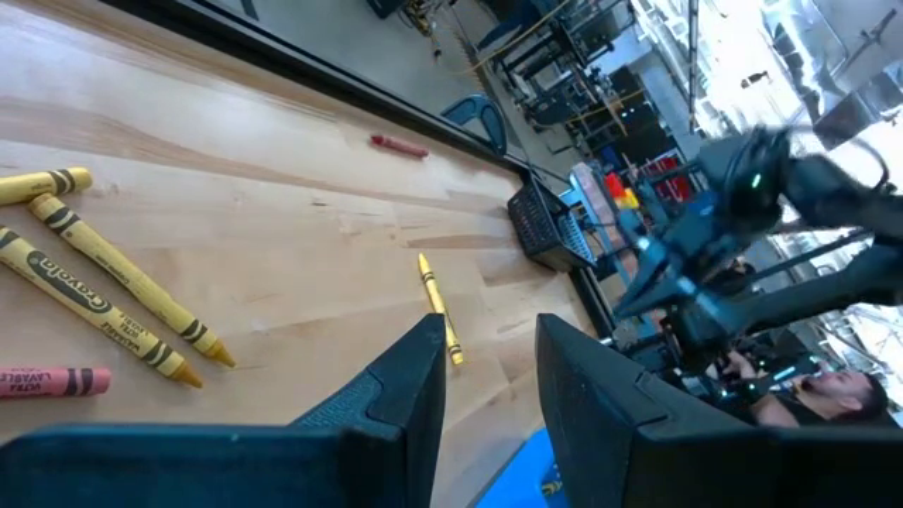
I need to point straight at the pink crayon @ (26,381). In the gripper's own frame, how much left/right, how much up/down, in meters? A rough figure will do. Move 0.14 m left and 0.03 m down.
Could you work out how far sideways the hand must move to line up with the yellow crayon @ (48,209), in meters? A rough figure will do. Best guess: 0.16 m left.
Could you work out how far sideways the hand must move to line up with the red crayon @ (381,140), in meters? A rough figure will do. Best guess: 0.08 m left.
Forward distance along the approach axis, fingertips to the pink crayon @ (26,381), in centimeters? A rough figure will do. 2 cm ahead.
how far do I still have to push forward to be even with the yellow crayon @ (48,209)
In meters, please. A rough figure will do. 0.06 m more.
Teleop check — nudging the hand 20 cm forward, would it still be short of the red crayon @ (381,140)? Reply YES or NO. YES
